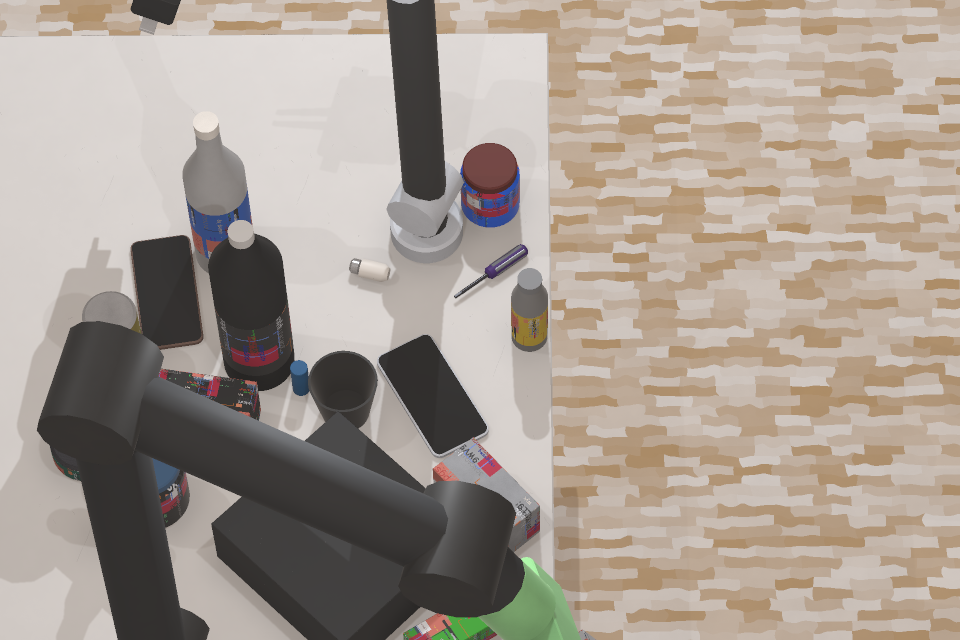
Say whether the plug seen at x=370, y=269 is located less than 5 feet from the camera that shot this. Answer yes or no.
No.
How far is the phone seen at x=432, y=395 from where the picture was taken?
From the lens, the phone seen at x=432, y=395 is about 13.1 feet away.
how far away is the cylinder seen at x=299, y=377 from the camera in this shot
From the lens, the cylinder seen at x=299, y=377 is about 13.0 feet away.
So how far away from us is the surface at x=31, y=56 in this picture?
The surface at x=31, y=56 sits 14.0 feet from the camera.
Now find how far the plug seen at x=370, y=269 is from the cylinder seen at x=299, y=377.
The cylinder seen at x=299, y=377 and the plug seen at x=370, y=269 are 0.6 feet apart.
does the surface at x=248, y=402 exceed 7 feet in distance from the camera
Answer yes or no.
Yes.
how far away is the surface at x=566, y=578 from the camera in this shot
From the lens, the surface at x=566, y=578 is about 15.3 feet away.
